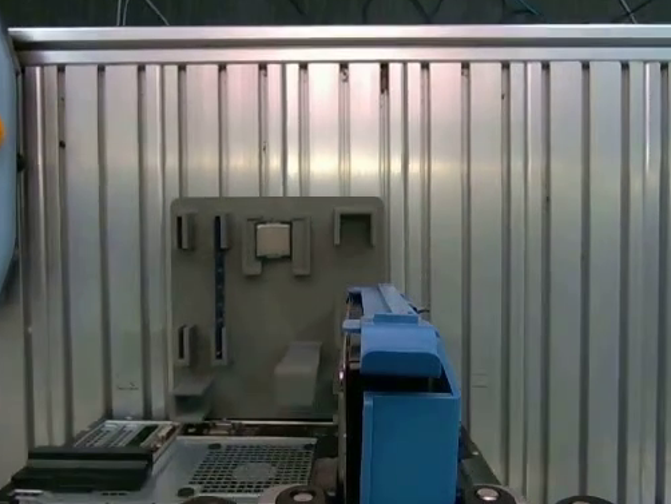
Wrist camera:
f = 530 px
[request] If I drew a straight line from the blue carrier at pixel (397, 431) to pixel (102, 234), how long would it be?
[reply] 49.0 cm
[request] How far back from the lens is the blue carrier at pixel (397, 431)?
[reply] 11.3 cm
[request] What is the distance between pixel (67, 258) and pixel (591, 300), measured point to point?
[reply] 52.6 cm
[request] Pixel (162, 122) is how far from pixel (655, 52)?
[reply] 49.5 cm
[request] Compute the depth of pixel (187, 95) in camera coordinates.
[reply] 52.9 cm
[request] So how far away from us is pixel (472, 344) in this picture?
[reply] 52.7 cm
